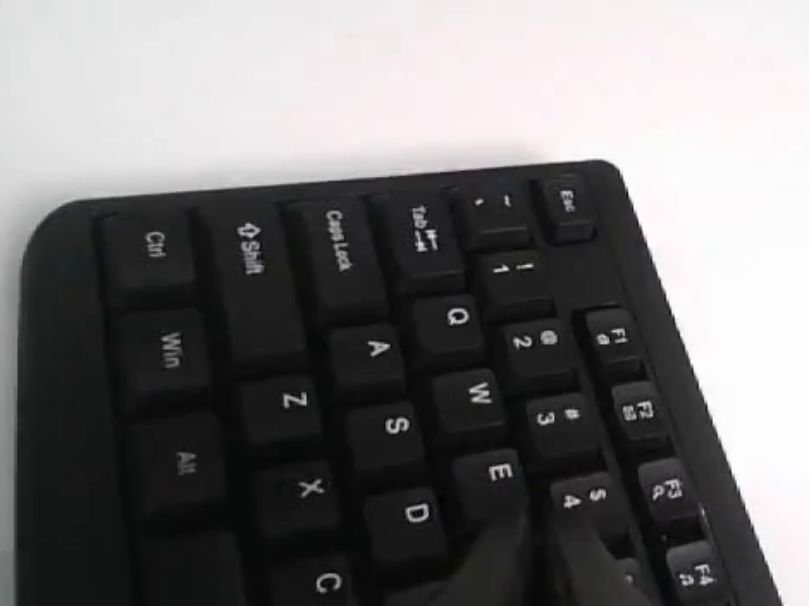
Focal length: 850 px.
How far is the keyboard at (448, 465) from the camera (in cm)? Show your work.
Physical span ≈ 14.5 cm
Endpoints: (17, 525), (713, 429)
Apparent span = √((713 - 17)² + (525 - 429)²) = 703 px
Distance = focal length × physical span / apparent span = 850 × 14.5 / 703 = 17.5 cm
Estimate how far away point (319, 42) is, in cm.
24.0
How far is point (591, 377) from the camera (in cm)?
19.7
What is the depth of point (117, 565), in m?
0.156
